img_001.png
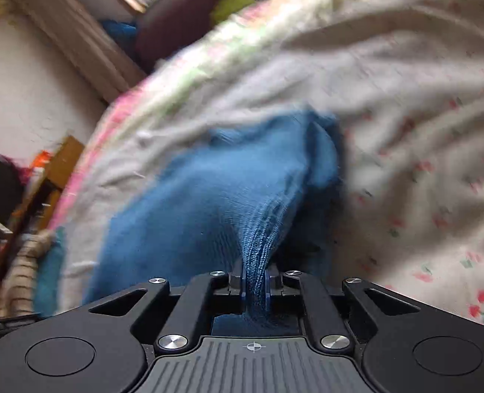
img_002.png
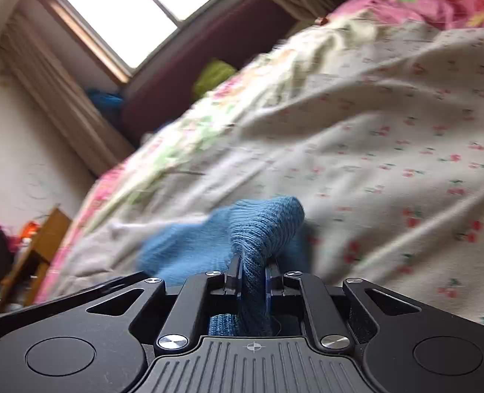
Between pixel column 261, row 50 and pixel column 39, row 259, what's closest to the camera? pixel column 39, row 259
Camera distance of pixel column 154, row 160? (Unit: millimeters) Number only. 871
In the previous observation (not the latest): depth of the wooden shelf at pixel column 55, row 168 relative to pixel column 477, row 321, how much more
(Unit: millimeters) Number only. 1274
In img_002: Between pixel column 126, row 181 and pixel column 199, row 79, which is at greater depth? pixel column 199, row 79
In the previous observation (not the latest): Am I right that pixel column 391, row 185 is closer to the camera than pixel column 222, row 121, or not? Yes.
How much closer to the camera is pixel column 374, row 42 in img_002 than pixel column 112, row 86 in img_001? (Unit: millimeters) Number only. 1772
